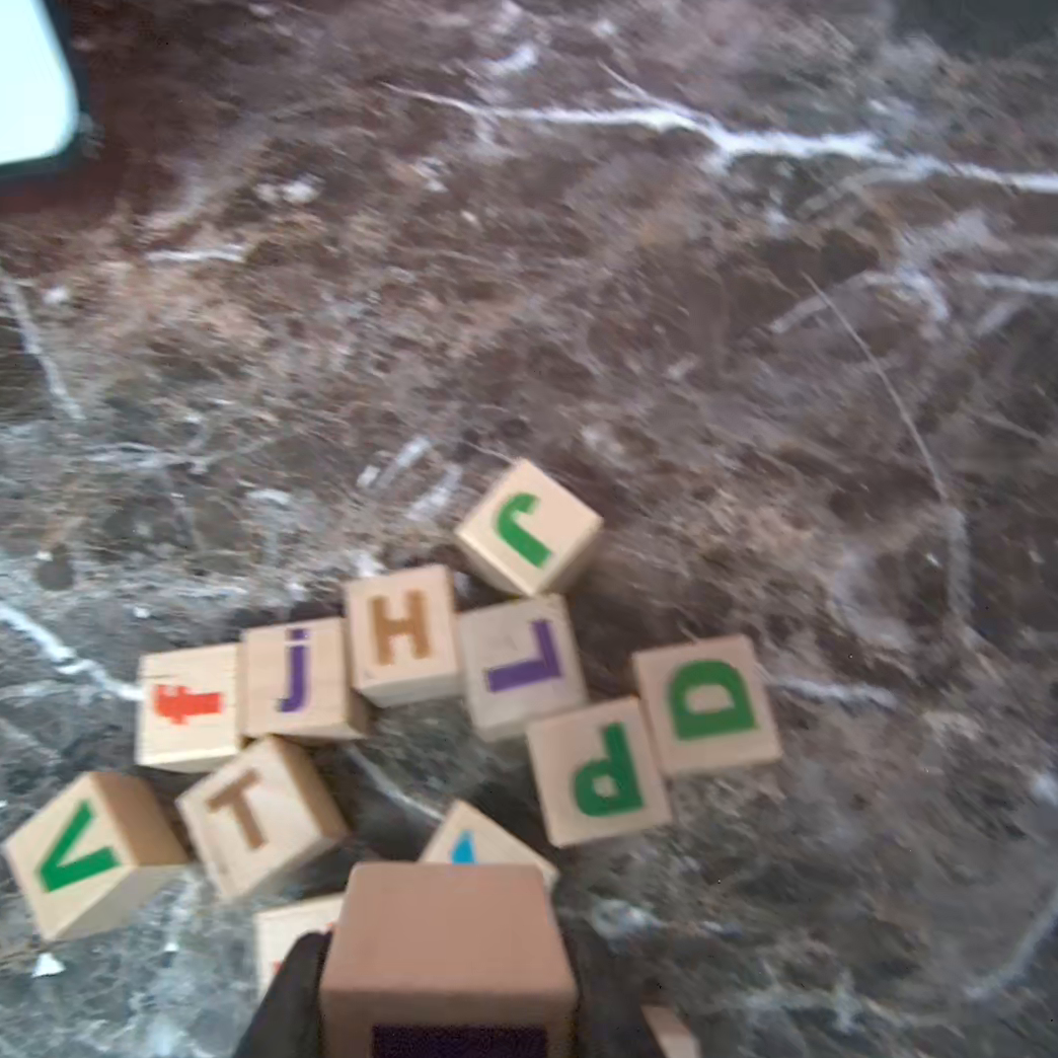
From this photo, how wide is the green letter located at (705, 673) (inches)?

0.8 inches

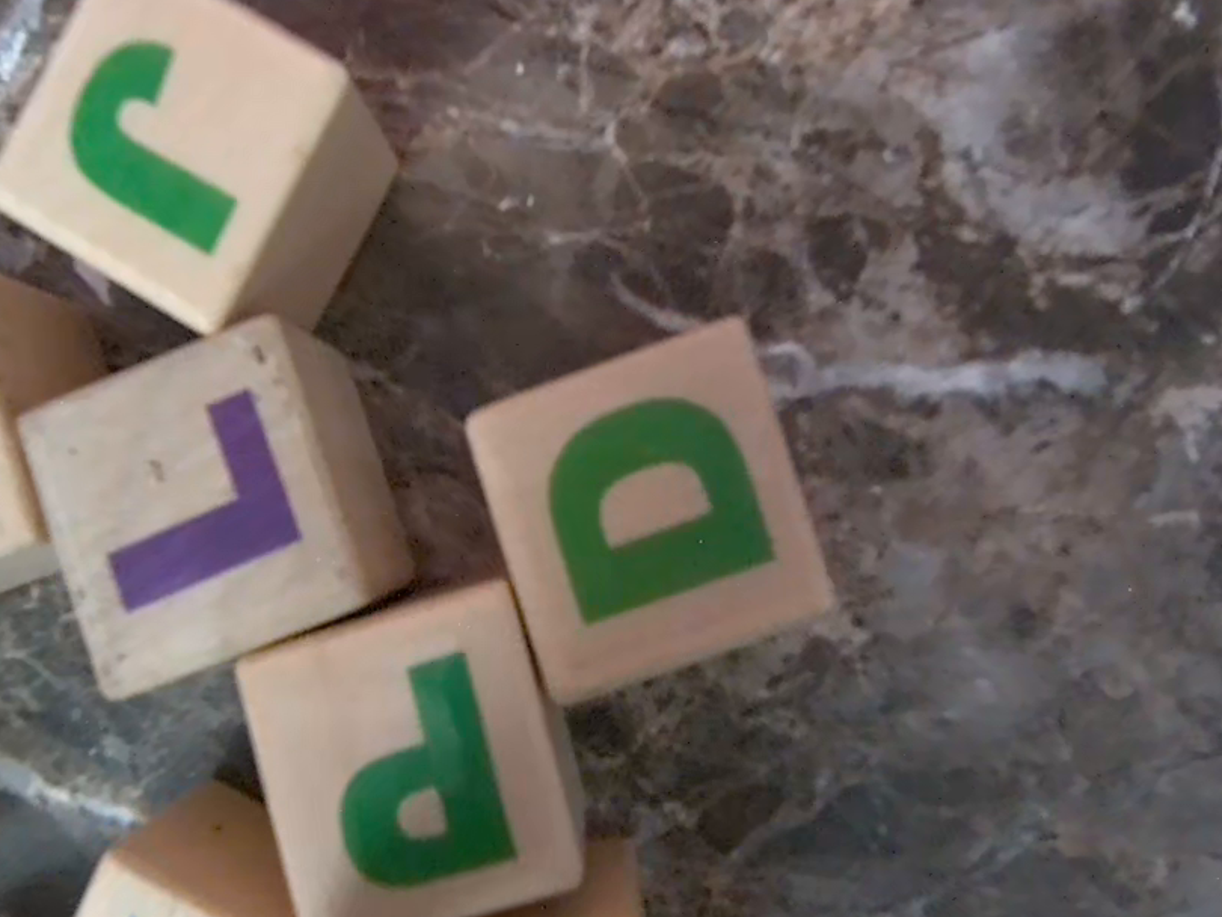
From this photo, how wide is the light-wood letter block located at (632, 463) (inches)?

1.2 inches

